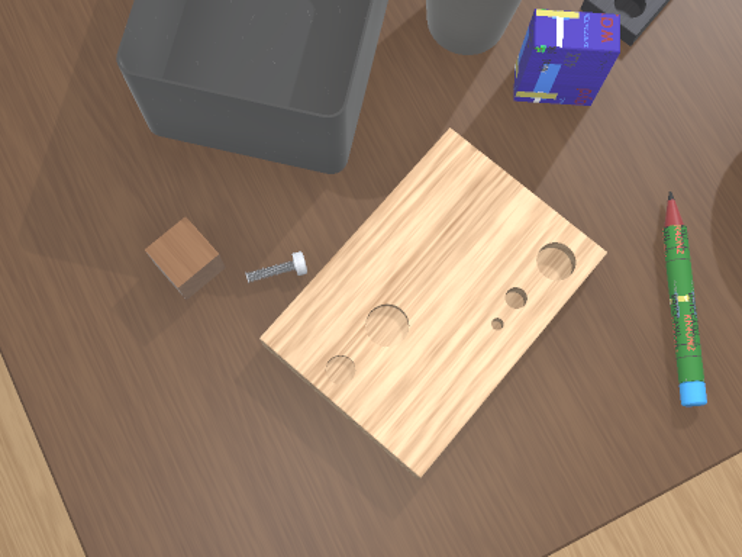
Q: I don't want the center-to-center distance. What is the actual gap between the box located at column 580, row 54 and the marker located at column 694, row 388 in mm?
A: 81mm
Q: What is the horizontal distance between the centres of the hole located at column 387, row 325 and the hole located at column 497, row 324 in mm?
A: 70mm
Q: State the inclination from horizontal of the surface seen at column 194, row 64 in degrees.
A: 0 degrees
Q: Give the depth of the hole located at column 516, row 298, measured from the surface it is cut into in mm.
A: 13mm
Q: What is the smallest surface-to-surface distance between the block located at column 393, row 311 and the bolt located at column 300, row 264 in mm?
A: 9mm
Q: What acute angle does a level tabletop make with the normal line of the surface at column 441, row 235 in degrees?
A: 90 degrees
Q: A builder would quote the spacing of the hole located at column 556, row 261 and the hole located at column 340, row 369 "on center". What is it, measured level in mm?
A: 156mm
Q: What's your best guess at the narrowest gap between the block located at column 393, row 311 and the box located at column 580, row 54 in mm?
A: 54mm
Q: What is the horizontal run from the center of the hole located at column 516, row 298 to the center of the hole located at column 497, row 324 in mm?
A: 21mm
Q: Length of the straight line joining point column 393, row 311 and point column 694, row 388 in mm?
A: 198mm
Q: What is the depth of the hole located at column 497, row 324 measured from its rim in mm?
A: 9mm
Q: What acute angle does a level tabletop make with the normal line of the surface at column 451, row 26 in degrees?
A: 6 degrees
